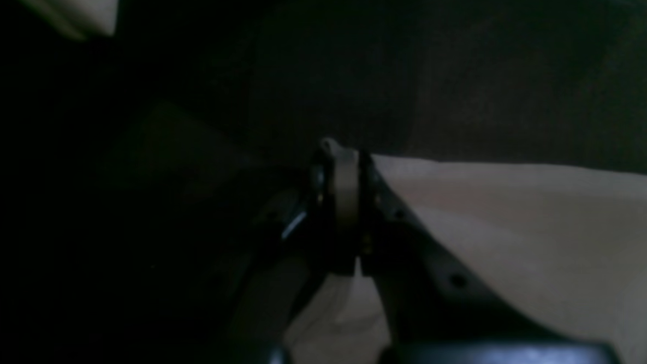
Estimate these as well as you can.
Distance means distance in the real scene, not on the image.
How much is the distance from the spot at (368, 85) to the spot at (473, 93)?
Estimated: 7.5 centimetres.
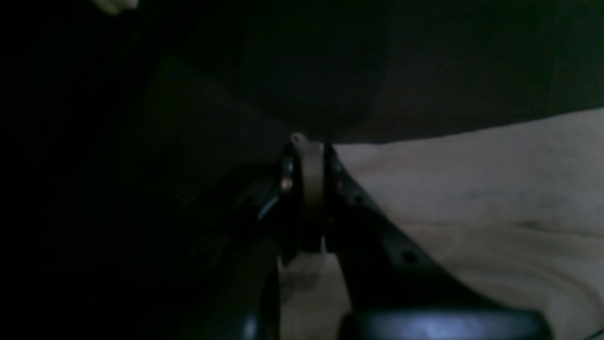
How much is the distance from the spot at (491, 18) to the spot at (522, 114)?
Estimated: 8.0 centimetres.
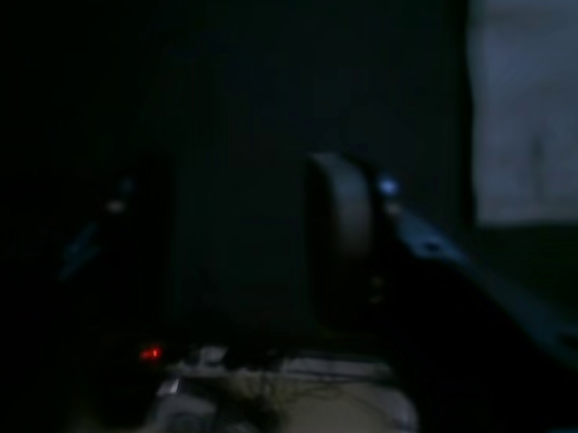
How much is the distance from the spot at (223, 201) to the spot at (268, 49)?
Estimated: 9.8 centimetres.
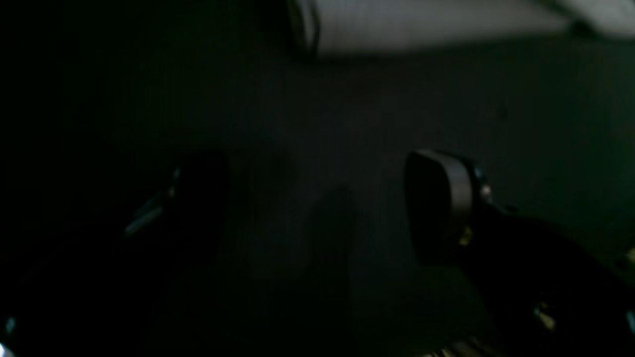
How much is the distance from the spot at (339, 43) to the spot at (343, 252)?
Estimated: 12.1 centimetres.
